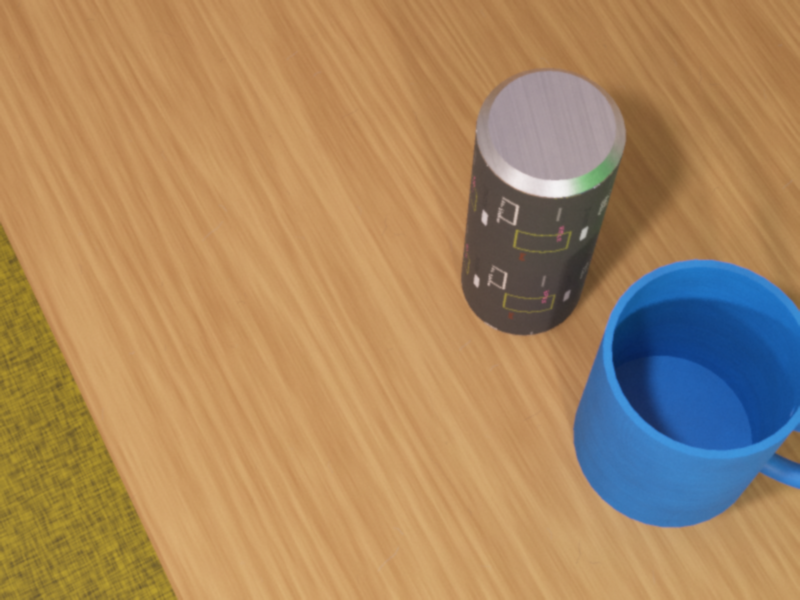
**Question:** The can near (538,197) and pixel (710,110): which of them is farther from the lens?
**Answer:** Pixel (710,110).

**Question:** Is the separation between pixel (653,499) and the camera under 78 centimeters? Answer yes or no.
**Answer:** Yes.

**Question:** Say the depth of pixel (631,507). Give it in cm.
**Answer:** 56 centimeters.

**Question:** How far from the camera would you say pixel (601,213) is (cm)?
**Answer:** 52 centimeters.

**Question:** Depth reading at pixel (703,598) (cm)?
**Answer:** 56 centimeters.

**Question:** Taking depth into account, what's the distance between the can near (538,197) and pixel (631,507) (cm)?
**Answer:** 15 centimeters.

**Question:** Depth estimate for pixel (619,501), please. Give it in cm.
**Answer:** 56 centimeters.

